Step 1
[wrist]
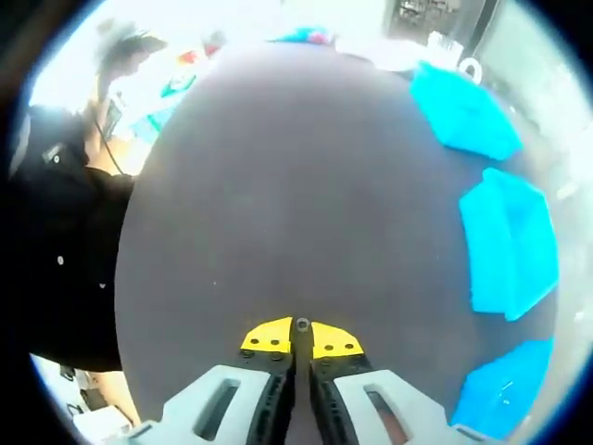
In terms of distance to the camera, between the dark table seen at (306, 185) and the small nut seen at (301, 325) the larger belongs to the dark table.
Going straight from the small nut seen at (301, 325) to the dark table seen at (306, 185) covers 10.3 centimetres.
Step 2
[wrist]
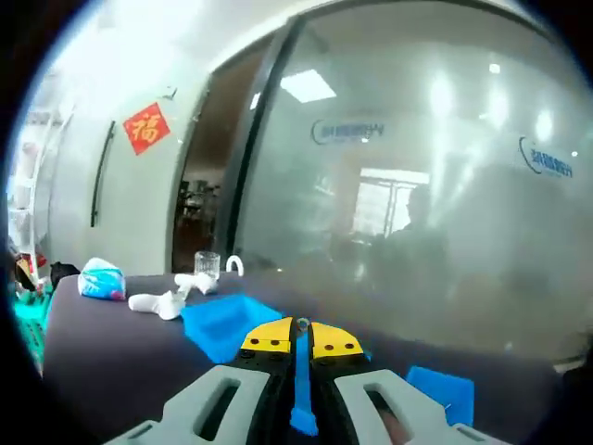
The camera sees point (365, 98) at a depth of 48.5 centimetres.
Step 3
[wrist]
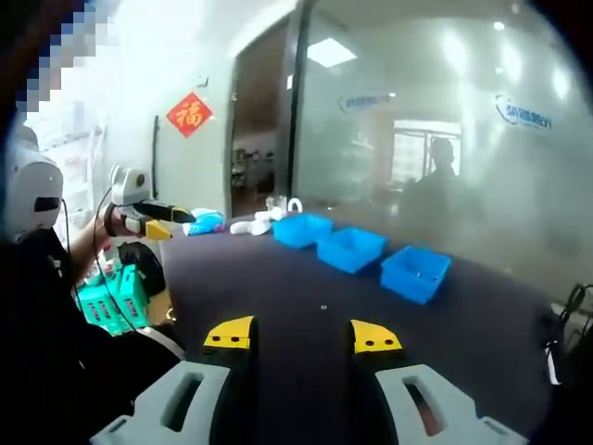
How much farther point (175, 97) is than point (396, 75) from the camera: 64.2 centimetres.
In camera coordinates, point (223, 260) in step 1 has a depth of 13.4 centimetres.
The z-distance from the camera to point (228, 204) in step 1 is 14.7 centimetres.
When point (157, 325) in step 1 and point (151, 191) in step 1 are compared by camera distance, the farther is point (151, 191) in step 1.
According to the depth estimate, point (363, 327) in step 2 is 44.8 centimetres from the camera.
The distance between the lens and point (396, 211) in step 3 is 67.2 centimetres.
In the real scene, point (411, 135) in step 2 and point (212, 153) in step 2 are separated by 114.5 centimetres, point to point.
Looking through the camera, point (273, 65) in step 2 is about 72.1 centimetres away.
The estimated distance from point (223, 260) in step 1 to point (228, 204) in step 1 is 4.5 centimetres.
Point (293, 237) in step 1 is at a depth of 13.9 centimetres.
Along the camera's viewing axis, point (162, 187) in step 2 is 122.1 centimetres out.
